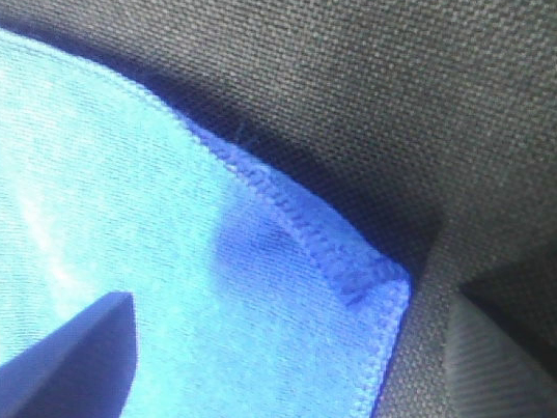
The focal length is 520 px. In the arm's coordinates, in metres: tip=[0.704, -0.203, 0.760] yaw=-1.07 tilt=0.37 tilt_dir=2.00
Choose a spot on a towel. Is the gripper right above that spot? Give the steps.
Towel: pixel (118, 202)
Spot straight below the gripper: (304, 313)
Error right in the image ≈ -0.055 m
Error up in the image ≈ 0.021 m
Image right, in the arm's axes = (cos(yaw), sin(yaw)) = (cos(-1.07), sin(-1.07)) = (0.480, -0.877)
Image up, in the arm's axes = (-sin(yaw), cos(yaw)) = (0.877, 0.480)
Move = error right · image right + error up · image up = -0.055 · (0.480, -0.877) + 0.021 · (0.877, 0.480) = (-0.008, 0.058) m
Goal = tip + move = (0.704, -0.203) + (-0.008, 0.058) = (0.696, -0.145) m
Distance to move = √((-0.008)² + 0.058²) = 0.059 m
Lined up (within 0.02 m)? 0.059 ≥ 0.02, so no
